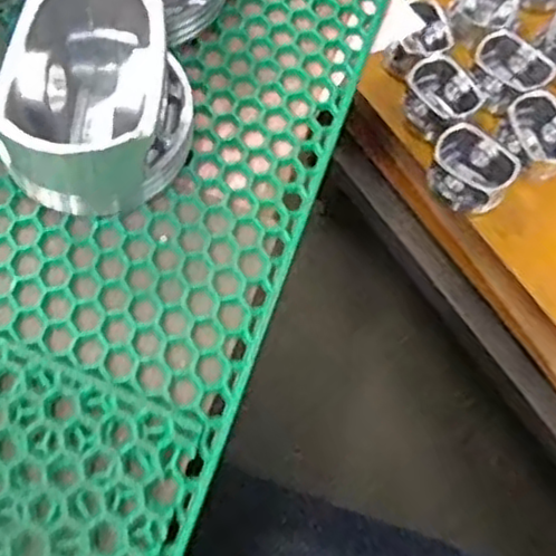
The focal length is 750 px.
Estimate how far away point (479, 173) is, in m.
0.70
